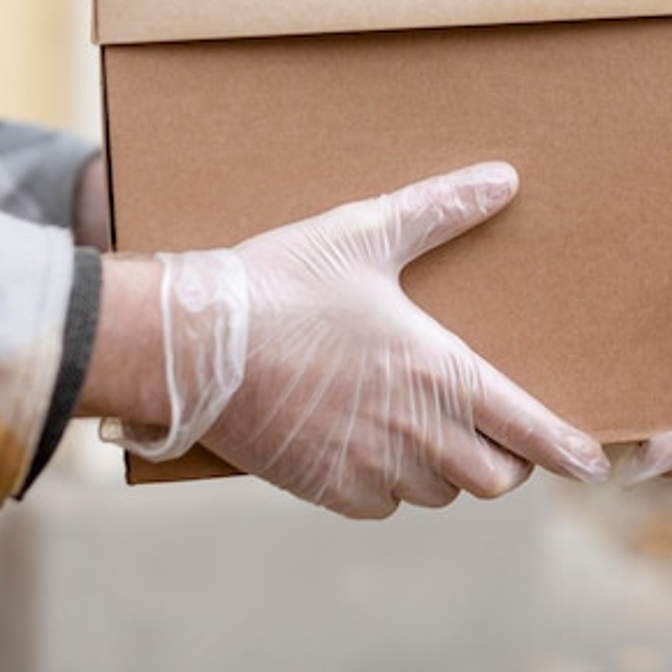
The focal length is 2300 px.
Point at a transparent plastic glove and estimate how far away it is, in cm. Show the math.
Pixel: (351, 362)
Edge pixels: (165, 316), (601, 450)
Size in the image = √((601 - 165)² + (450 - 316)²) = 456 px
True size ≈ 18.4 cm
Depth = focal length · true size / size in the image = 2300 · 18.4 / 456 = 92.8 cm
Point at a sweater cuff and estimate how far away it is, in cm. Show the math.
Pixel: (70, 358)
Edge pixels: (22, 497), (96, 251)
Size in the image = √((96 - 22)² + (497 - 251)²) = 257 px
True size ≈ 9.8 cm
Depth = focal length · true size / size in the image = 2300 · 9.8 / 257 = 87.7 cm
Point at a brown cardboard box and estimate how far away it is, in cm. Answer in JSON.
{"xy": [541, 91], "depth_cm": 95.3}
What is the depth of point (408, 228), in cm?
93.1
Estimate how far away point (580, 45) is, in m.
0.95
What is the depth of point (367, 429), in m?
0.93
